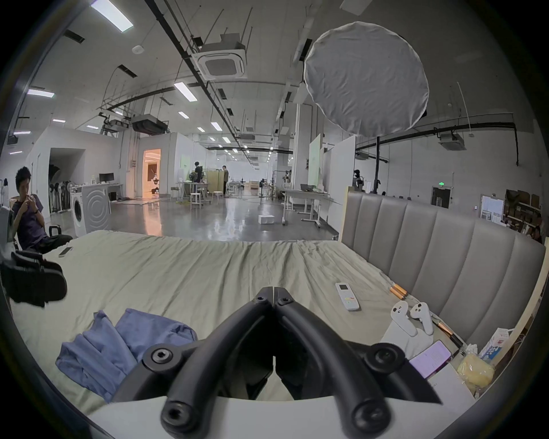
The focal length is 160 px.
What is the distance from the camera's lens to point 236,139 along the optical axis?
275.48 inches

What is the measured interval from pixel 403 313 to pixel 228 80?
24.406ft

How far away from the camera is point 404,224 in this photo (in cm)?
53.3

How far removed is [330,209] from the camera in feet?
10.91

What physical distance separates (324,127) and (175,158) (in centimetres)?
640.5

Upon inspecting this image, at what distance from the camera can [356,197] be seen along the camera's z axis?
892 millimetres

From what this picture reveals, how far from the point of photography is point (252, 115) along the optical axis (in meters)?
6.66

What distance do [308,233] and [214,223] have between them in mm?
1881

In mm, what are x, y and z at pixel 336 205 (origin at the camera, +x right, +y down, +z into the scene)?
(1210, -272, 3040)

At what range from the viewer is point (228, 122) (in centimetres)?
681.0

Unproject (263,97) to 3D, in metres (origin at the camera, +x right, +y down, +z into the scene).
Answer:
(-0.466, -5.162, 5.599)

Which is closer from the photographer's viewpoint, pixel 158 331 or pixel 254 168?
pixel 158 331

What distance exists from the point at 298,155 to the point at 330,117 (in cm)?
490.1

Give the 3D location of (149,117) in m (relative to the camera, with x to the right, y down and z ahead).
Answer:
(-4.845, -3.948, 4.184)

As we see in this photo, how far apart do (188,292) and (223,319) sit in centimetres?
17.2

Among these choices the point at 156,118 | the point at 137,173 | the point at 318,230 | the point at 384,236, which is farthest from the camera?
the point at 137,173

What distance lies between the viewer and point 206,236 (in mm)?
2509

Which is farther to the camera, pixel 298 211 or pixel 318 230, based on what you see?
pixel 298 211

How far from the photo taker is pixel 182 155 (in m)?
6.20

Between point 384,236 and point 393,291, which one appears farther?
point 384,236

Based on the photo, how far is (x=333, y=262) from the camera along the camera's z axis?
764 mm

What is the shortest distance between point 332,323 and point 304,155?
5941mm

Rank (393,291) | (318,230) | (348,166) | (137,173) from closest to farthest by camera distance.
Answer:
(393,291) → (348,166) → (318,230) → (137,173)
